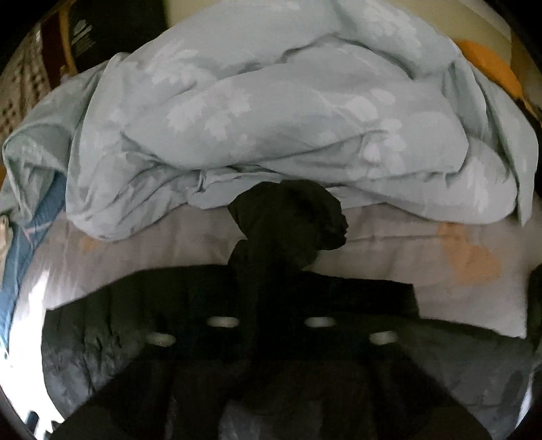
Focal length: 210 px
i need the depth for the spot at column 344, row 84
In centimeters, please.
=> 16.2
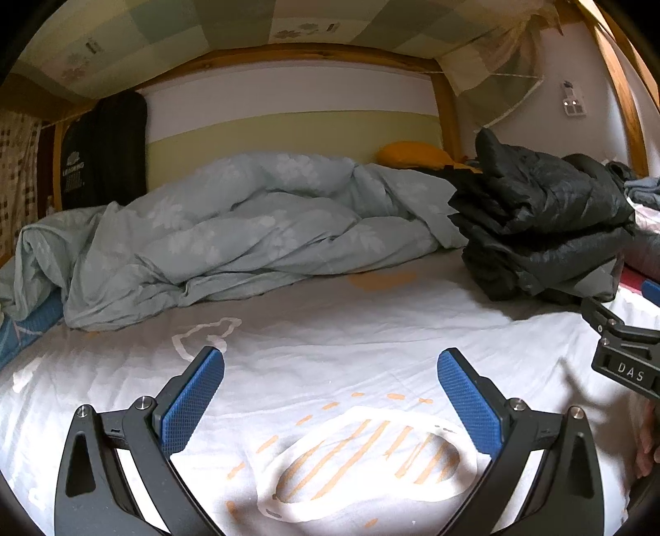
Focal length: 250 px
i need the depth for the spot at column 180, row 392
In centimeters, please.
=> 7.0
